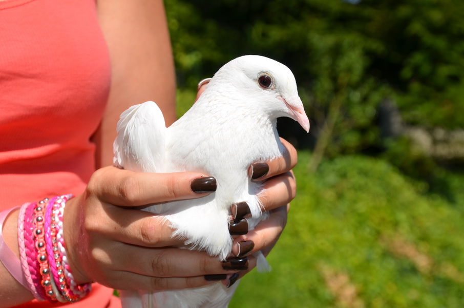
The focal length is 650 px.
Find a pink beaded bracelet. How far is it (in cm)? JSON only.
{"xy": [44, 252], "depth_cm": 38.3}
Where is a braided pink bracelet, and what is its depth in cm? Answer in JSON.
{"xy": [27, 246], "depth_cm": 38.1}
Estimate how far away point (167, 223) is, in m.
0.368
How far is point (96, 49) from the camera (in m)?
0.417
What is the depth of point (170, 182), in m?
0.360
